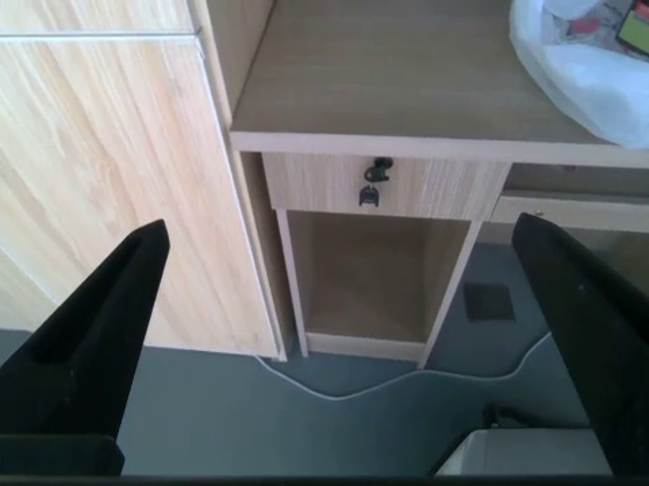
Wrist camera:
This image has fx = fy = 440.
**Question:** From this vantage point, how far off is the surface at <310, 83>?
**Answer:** 562 mm.

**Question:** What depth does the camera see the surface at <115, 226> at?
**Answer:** 630 mm.

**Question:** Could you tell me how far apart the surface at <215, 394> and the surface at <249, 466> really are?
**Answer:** 179 mm.

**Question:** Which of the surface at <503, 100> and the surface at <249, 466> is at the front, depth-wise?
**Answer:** The surface at <503, 100>.

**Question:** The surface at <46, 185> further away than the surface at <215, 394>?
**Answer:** Nope.

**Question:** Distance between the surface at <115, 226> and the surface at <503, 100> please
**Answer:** 548 mm.

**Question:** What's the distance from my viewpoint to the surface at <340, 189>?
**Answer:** 581 mm.

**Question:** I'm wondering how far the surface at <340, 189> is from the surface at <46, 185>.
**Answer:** 396 mm.

